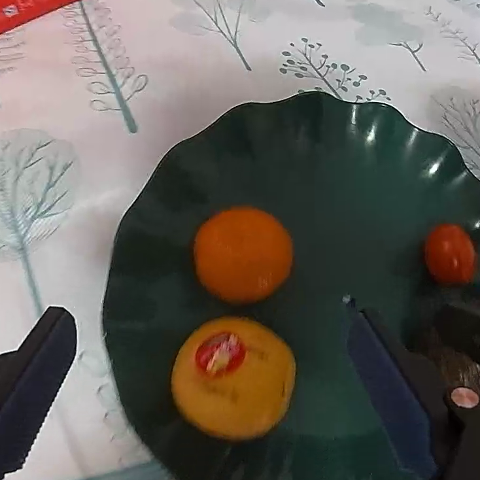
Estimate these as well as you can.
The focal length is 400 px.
Q1. To drag a selection box from the center of the sticker at (221, 354) to the center of the small tomato at (450, 253) in top-origin pixel coordinates, would the y displacement be positive or negative?
A1. negative

Q2. Between the small tomato at (450, 253) and the sticker at (221, 354), which has the larger pixel column number, counting from the image's left edge: the small tomato at (450, 253) or the sticker at (221, 354)?
A2. the small tomato

Q3. To avoid crossing, the arm entering from the image's left edge should take which object, the small tomato at (450, 253) or the sticker at (221, 354)?
A3. the sticker

Q4. Rotate the picture 90 degrees anticlockwise: which edge, bottom or top, is the tree-print cloth at (53, 170) now closer to?
A4. bottom

Q5. In which direction, left or right, would the dark green wavy-rimmed plate at (373, 157) travel across the frame if it were taken away from the middle?
A5. right

